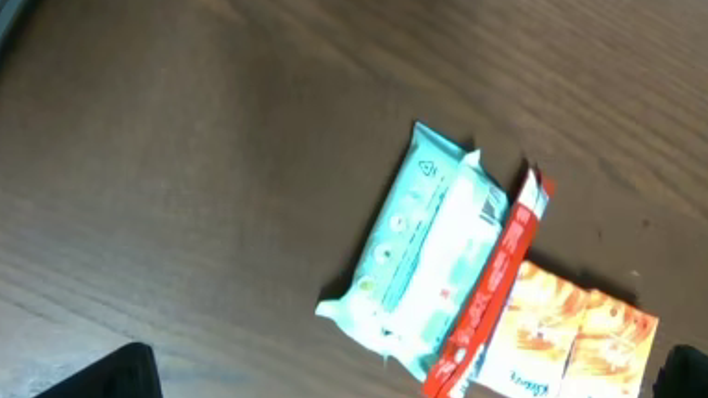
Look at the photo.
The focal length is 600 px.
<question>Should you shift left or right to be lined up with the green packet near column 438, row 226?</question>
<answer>It's right for the green packet near column 438, row 226.</answer>
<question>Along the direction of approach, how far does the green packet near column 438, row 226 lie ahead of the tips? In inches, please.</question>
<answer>Roughly 8.6 inches ahead of the tips.</answer>
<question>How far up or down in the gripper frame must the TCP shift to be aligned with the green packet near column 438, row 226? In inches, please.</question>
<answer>Go 4.2 inches down.</answer>
